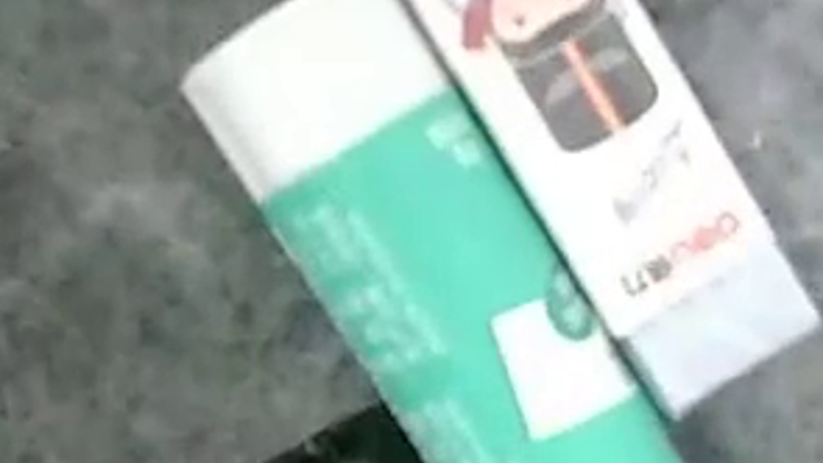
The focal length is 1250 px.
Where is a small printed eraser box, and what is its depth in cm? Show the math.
Pixel: (550, 62)
Edge pixels: (478, 110), (643, 11)
Apparent size = sqrt((643 - 478)^2 + (110 - 11)^2) = 192 px
Physical size: about 1.7 cm
Distance from the camera = focal length * physical size / apparent size = 1250 * 1.7 / 192 = 11.1 cm
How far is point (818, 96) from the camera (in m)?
0.124
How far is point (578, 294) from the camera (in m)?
0.110
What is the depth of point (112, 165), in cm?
11.6
